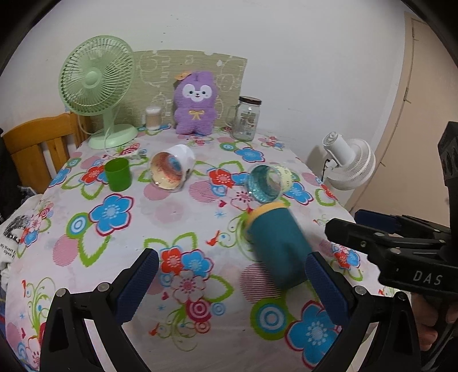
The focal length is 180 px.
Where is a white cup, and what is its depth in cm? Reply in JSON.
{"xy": [172, 169], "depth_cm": 35.1}
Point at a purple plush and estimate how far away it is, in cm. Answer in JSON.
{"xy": [196, 103], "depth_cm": 47.2}
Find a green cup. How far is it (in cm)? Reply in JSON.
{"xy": [117, 174], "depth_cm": 26.3}
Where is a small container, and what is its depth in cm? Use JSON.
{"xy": [153, 118], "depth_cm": 50.5}
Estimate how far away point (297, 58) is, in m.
0.50
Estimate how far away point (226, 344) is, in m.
0.14
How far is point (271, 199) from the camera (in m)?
0.32
